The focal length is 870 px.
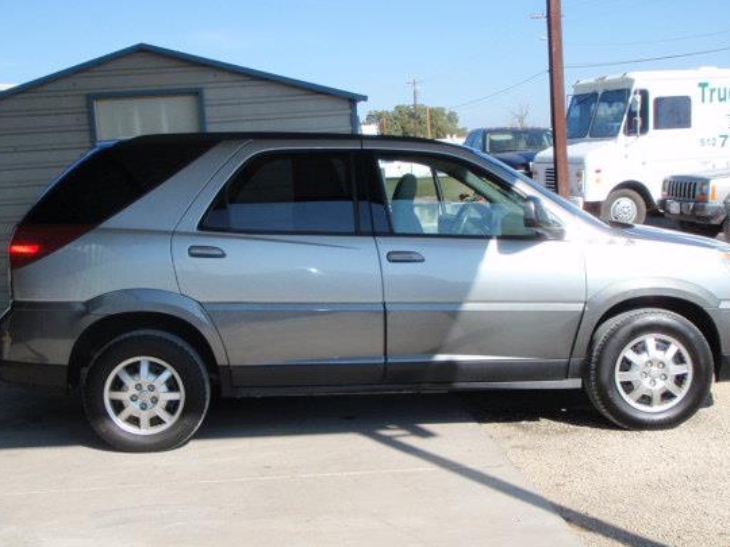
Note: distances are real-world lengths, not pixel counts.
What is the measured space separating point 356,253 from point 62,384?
1.88m

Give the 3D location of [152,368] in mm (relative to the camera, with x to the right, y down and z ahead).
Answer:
(-1246, 554, 5080)

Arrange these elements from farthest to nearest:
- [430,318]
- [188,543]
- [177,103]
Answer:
[177,103], [430,318], [188,543]

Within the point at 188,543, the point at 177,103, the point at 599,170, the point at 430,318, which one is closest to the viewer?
the point at 188,543

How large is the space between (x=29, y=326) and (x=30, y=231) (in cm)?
55

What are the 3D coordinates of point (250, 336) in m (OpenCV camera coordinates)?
(-0.66, 0.37, 5.05)

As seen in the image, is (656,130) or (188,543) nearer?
(188,543)

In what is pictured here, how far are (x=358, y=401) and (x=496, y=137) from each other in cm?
1584

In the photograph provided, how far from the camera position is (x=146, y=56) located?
7480mm

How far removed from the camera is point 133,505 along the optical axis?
4.39 m

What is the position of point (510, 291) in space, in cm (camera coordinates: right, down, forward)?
(85, 10, 514)

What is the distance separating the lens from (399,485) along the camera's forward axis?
15.0 ft

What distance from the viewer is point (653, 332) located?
527 cm

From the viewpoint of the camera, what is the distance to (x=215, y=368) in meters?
5.18

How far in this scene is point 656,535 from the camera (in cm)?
393

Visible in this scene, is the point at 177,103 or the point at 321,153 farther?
the point at 177,103

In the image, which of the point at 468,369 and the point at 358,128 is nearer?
the point at 468,369

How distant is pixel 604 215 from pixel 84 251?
1132 cm

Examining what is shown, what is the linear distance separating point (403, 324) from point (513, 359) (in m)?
0.71

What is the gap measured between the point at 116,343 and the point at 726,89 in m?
12.6

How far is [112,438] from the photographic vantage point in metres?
5.08

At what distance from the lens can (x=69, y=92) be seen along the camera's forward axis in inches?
290

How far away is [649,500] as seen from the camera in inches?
170
